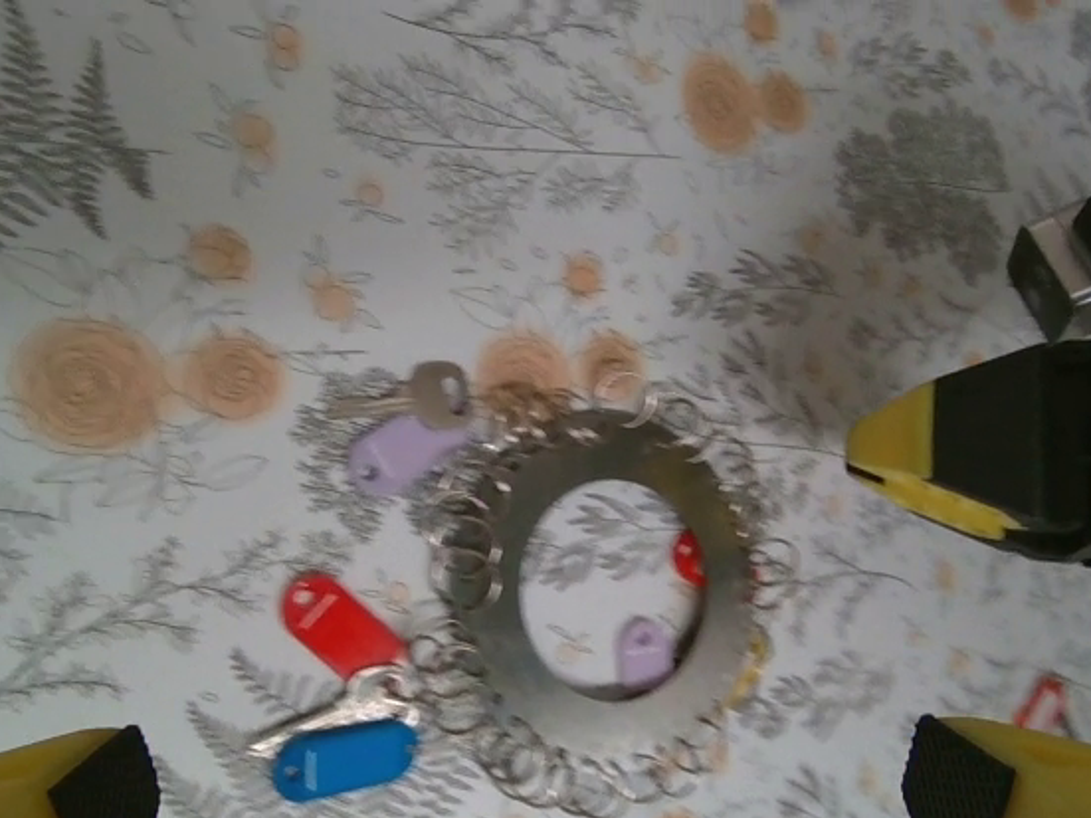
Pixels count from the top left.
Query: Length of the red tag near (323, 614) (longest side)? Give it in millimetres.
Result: I'd put the red tag near (323, 614) at 40mm.
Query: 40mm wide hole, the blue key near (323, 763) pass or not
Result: Yep
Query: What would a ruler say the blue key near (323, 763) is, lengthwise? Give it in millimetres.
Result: Around 47mm, longest side.
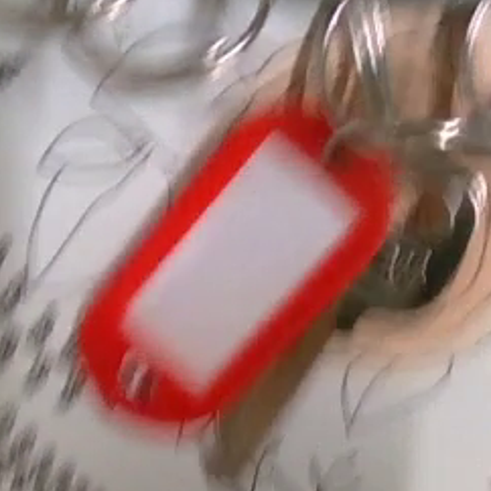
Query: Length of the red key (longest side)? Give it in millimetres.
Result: I'd put the red key at 45mm.
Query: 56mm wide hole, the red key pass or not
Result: Yep
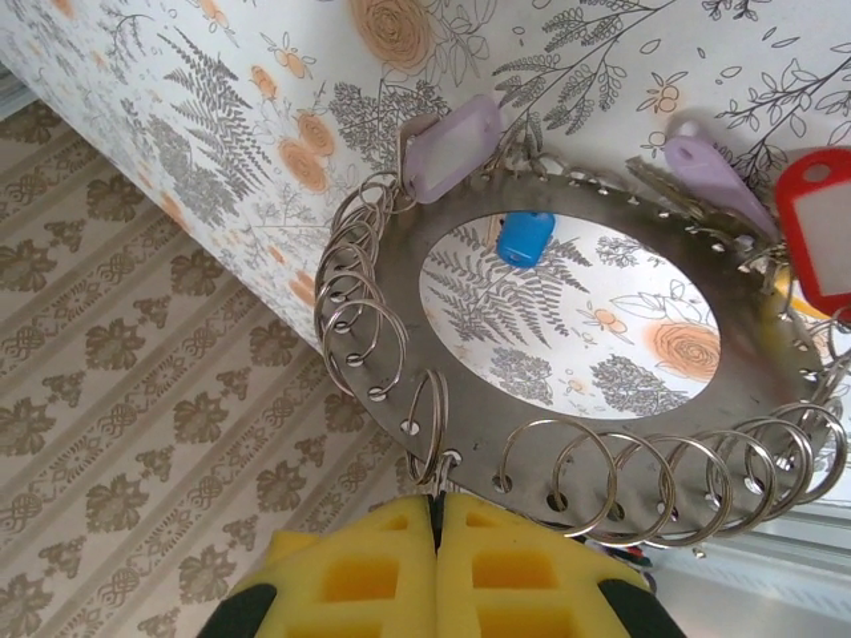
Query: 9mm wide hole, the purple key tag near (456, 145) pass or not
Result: Nope
